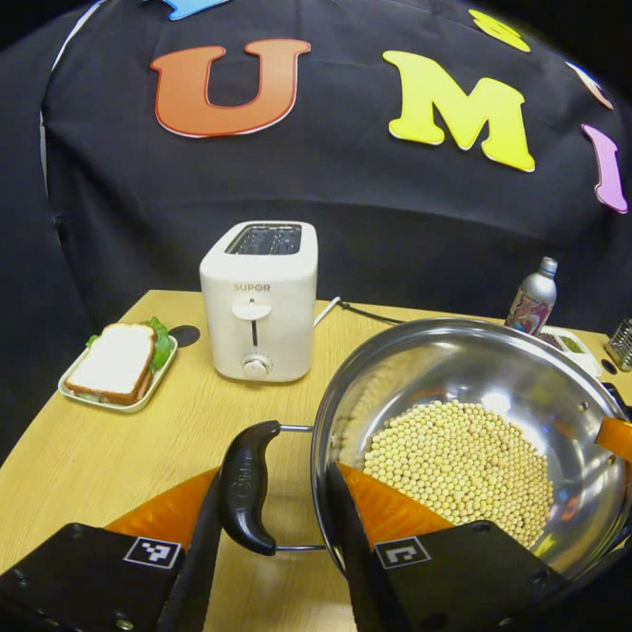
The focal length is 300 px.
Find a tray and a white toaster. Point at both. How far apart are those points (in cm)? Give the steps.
Tray: at (71, 394), depth ≈ 29.4 cm
White toaster: at (261, 261), depth ≈ 29.0 cm
Gap across the image ≈ 28.5 cm
Depth gap = 29.4 - 29.0 = 0.4 cm
Straight-line distance = √(gap across the image² + depth gap²) = √(28.5² + 0.4²) = 28.5 cm
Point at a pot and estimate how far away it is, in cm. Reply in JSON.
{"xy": [443, 358], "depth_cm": 22.9}
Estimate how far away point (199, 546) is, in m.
0.074
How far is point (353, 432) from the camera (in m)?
0.199
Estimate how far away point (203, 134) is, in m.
0.416
